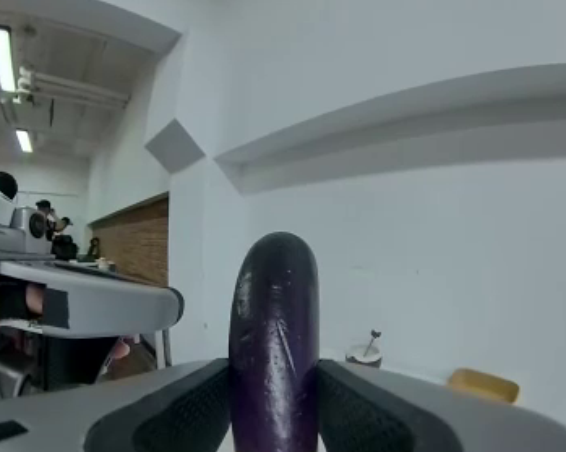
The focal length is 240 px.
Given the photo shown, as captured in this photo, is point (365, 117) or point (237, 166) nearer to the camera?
point (365, 117)

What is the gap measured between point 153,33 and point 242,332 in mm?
1564

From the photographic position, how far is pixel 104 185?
10.840 feet

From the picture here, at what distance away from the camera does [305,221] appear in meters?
0.912

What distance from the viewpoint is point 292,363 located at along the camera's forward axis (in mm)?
94

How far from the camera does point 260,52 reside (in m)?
0.897

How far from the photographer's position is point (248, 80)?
93.3 cm

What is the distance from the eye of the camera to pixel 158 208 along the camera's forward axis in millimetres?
2042

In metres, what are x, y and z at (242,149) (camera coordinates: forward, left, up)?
(0.991, 0.168, 0.320)

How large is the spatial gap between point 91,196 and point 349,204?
5.629 m

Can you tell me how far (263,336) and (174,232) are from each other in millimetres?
1309

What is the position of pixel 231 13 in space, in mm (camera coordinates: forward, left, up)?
(1080, 271, 1159)

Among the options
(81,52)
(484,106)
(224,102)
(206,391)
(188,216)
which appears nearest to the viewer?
(206,391)

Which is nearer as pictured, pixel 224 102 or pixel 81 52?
pixel 224 102

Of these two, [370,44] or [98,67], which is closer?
[370,44]

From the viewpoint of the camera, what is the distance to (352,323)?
0.751 metres

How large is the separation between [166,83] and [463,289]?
1511 mm

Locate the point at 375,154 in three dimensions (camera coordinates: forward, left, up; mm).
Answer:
(734, -291, 226)

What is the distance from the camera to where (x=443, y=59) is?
0.467 metres

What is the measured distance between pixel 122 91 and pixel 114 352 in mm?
3865

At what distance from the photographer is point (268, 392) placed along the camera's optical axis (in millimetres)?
89

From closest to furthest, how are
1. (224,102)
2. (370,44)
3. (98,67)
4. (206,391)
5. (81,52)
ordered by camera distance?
(206,391)
(370,44)
(224,102)
(81,52)
(98,67)

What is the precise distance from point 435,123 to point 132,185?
250.5 centimetres
